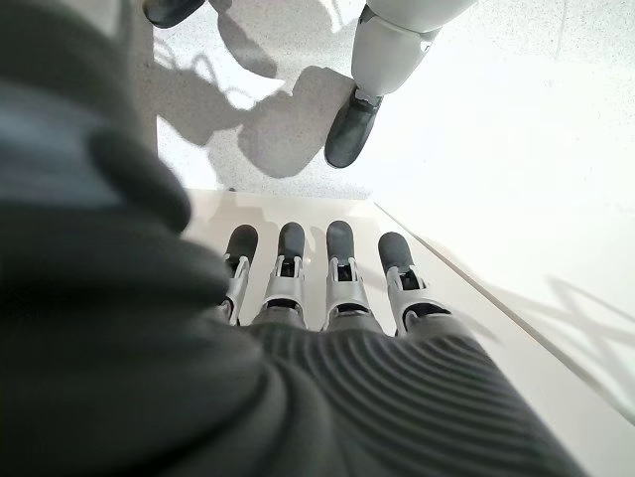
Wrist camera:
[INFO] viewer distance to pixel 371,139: 50.8 cm.
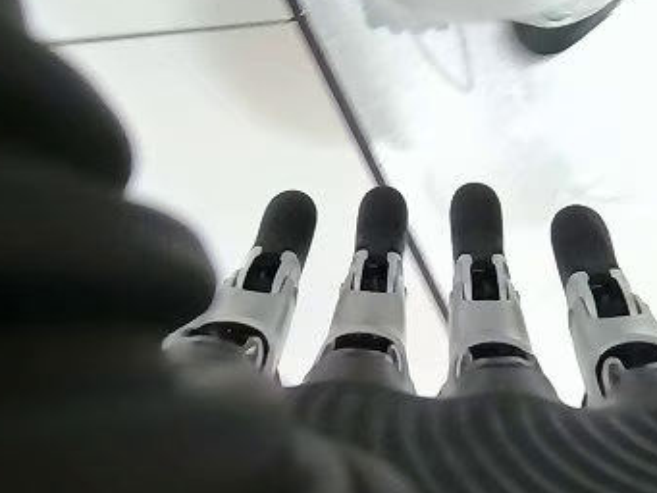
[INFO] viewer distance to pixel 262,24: 46.2 cm.
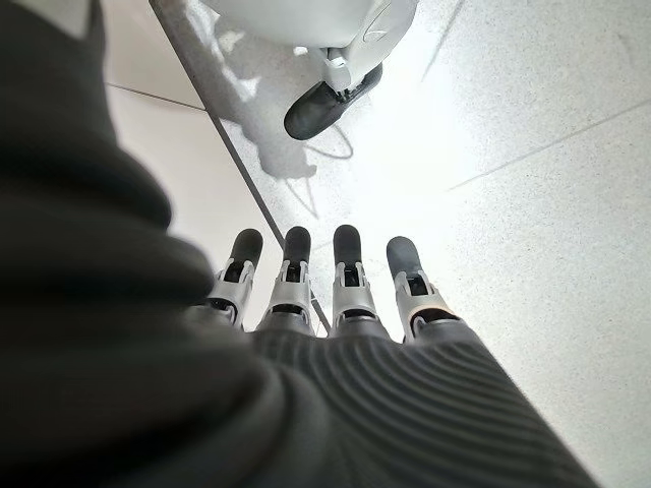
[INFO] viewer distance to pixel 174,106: 37.9 cm.
